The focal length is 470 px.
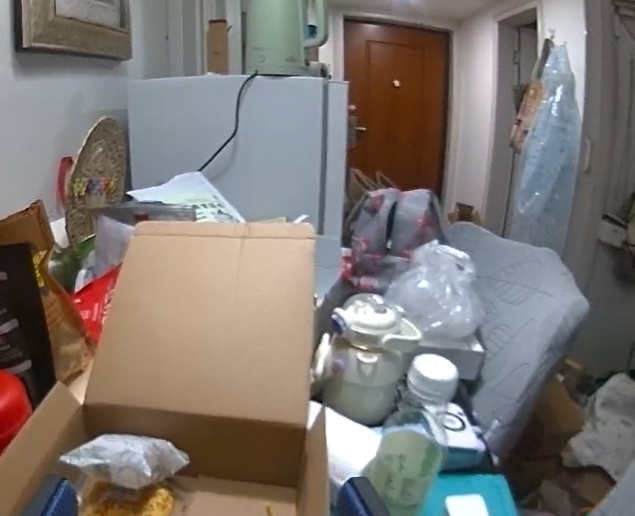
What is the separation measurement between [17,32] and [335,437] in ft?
2.682

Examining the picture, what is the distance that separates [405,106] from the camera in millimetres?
3815

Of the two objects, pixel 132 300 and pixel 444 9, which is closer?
pixel 132 300

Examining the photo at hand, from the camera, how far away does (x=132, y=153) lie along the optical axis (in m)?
1.042

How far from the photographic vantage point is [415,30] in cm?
361.2

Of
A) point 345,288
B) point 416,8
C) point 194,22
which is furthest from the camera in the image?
point 416,8

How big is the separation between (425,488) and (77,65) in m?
1.025

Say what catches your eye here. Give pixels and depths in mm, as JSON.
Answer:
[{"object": "brown door", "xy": [397, 101], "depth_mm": 3806}, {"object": "noodle packet", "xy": [125, 508], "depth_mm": 354}, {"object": "white fridge", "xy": [239, 147], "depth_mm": 1045}]

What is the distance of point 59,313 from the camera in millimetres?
450

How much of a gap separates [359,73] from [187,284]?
3.666 metres

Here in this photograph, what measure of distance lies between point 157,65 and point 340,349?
1259 mm

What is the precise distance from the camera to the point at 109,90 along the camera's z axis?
1071 millimetres

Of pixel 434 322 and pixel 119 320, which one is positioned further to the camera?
pixel 434 322

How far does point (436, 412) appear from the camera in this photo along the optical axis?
1.161 ft

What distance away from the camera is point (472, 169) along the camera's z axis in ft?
11.101

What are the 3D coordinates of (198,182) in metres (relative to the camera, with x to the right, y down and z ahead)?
(-0.222, -0.148, 0.880)

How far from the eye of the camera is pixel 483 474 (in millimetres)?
506

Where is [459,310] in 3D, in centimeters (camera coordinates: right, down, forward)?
(21.9, 7.2, 69.7)
